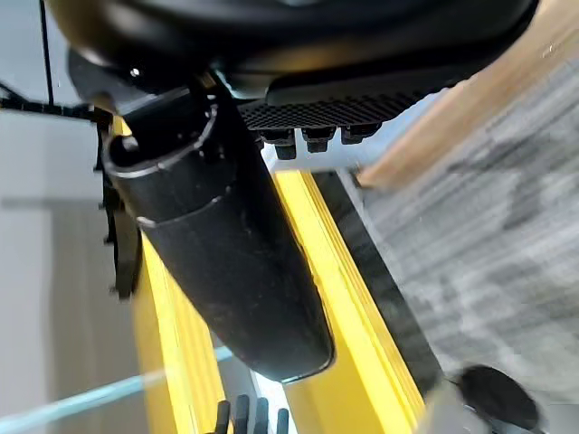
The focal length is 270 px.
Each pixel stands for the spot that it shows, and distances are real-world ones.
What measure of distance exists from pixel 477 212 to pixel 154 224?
0.688 metres

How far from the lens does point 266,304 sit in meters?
0.081

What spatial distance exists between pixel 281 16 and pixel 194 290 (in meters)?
0.065

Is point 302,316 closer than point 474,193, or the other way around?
point 302,316

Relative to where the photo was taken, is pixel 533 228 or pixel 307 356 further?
pixel 533 228

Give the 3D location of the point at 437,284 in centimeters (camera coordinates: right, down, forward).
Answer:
(36.3, 14.5, 67.2)

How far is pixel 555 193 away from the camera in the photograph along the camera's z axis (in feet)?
1.616

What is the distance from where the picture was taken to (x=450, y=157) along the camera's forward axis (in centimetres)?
62.6

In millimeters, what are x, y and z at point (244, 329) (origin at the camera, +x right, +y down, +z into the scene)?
(-14, 32, 85)

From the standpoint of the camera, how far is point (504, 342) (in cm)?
57.2

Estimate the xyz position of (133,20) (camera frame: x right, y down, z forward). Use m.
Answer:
(-0.025, -0.033, 0.045)

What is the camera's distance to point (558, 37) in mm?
449

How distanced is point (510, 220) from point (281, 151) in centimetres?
60.7

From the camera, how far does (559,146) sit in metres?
0.481

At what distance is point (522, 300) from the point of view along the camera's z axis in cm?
54.3

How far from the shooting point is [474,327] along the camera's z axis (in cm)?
61.6

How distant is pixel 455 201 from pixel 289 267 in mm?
668

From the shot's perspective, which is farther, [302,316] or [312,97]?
[302,316]

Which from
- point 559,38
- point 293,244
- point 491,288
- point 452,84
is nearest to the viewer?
point 452,84

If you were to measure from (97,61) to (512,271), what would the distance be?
0.710m

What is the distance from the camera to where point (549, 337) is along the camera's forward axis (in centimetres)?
51.2

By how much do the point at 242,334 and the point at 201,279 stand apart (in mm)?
26

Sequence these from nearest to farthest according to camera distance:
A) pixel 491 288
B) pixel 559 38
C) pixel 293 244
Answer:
pixel 293 244, pixel 559 38, pixel 491 288
